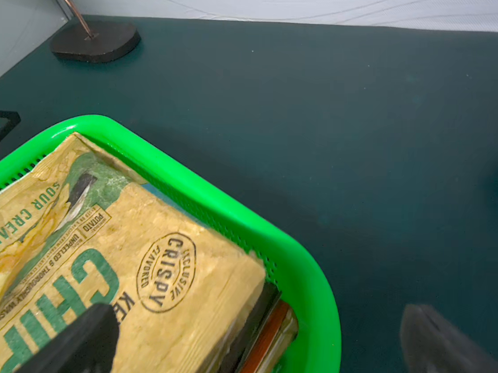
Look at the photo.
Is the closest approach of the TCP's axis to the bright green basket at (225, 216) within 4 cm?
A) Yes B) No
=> B
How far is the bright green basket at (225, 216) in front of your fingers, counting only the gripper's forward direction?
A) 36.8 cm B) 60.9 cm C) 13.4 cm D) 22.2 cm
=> C
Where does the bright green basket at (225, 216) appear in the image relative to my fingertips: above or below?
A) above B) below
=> A
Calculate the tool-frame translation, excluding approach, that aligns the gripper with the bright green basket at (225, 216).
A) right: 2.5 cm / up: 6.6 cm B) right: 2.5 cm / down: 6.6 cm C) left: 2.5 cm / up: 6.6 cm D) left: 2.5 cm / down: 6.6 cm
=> D
